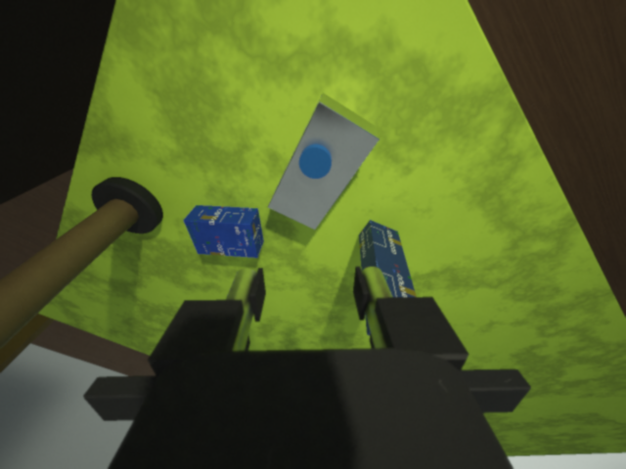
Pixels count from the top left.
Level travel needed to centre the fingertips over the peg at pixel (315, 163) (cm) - 1.1 centimetres
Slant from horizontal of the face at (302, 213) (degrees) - 0°
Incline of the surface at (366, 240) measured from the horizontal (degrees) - 90°
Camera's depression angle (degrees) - 50°
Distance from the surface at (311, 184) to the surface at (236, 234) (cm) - 13.7 centimetres
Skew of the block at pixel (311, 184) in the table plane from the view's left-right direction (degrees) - 62°
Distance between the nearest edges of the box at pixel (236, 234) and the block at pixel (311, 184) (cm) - 4.4 centimetres
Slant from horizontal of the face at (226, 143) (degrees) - 0°
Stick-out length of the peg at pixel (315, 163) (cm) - 0.9 centimetres
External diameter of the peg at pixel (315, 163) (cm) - 3.3 centimetres
